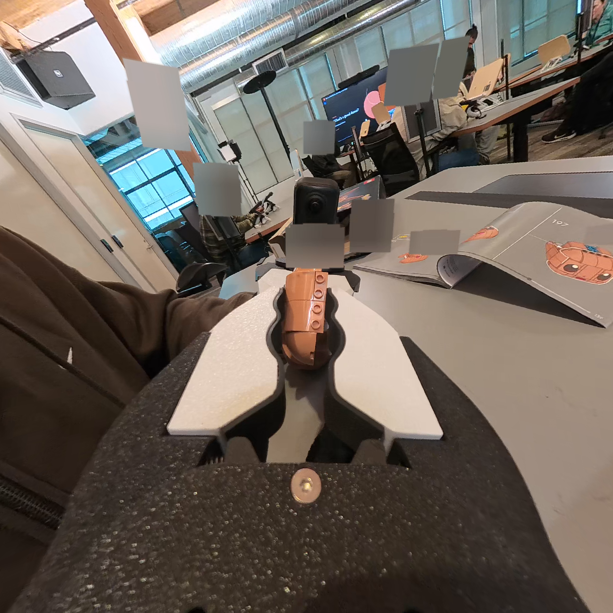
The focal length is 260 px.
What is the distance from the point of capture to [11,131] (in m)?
2.227

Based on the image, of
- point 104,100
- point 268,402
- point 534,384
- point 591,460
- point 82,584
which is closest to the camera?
point 82,584

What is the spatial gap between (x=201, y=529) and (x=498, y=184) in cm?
68.1

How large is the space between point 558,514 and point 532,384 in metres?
0.083

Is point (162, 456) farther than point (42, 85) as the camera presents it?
No

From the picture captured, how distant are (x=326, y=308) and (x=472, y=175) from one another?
707mm

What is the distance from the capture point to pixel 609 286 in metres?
0.216

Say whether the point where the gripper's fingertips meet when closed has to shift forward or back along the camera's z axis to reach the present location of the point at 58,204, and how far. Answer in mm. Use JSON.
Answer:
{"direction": "forward", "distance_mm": 2337}

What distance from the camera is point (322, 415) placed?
241 millimetres

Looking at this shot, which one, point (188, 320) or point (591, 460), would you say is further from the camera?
point (188, 320)

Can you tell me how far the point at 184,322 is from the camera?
1.176ft

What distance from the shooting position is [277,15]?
11.974ft

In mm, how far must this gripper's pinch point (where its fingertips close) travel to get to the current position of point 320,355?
63

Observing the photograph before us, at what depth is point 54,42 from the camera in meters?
2.730

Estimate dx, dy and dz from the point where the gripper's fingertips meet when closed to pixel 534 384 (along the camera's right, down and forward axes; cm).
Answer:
(16.7, 6.5, 4.3)

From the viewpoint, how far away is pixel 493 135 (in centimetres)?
295.9

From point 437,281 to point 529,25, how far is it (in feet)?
25.602

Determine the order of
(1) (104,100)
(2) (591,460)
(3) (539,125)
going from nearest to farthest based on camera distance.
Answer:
(2) (591,460) → (1) (104,100) → (3) (539,125)

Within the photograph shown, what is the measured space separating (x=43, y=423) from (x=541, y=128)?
18.651ft

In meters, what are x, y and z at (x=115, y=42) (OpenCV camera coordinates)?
(-1.591, -2.197, 2.141)

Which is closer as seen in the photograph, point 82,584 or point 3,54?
point 82,584

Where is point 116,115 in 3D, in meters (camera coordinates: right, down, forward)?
(-2.479, -2.496, 3.359)

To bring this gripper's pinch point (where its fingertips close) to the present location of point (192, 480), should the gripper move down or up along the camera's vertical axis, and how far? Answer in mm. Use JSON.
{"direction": "down", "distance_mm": 42}

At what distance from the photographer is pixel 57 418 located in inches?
8.17

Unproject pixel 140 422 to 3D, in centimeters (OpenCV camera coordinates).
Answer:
(-4.1, 2.9, 6.4)

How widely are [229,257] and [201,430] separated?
230.6cm

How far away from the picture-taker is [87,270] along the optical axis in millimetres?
2458
